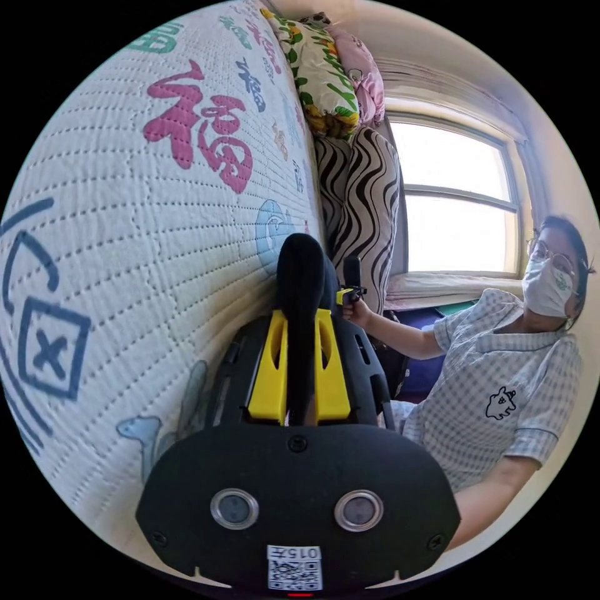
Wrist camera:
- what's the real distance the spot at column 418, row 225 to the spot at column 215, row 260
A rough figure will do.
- Approximately 170 centimeters
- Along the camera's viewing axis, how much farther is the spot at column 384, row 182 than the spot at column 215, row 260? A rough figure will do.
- Approximately 55 centimeters
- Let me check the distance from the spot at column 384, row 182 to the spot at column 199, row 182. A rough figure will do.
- Approximately 90 centimeters
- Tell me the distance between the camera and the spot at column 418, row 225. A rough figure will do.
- Approximately 124 centimeters
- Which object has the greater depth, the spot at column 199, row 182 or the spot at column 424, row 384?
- The spot at column 424, row 384
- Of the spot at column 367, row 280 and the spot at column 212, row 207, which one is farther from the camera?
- The spot at column 367, row 280
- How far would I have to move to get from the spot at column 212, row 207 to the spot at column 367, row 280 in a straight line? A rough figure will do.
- Approximately 74 centimeters
